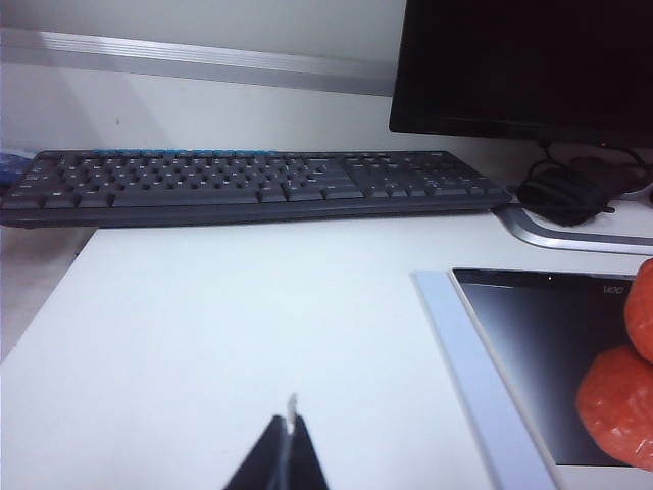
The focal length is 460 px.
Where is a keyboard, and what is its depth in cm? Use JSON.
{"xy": [76, 188], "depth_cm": 38.0}
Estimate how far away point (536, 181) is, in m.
0.469
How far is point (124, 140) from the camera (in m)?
0.555
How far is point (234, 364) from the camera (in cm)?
25.3
